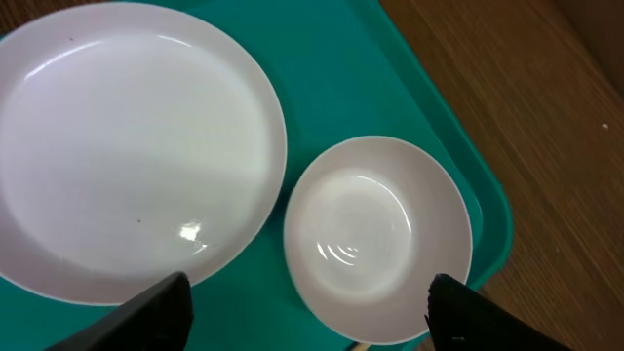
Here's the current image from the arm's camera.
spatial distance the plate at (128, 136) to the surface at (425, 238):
22 centimetres
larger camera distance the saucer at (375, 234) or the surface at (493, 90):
the surface at (493, 90)
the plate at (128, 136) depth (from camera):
21 centimetres
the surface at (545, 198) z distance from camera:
28 centimetres
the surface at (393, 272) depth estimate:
23 centimetres
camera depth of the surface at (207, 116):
22 centimetres
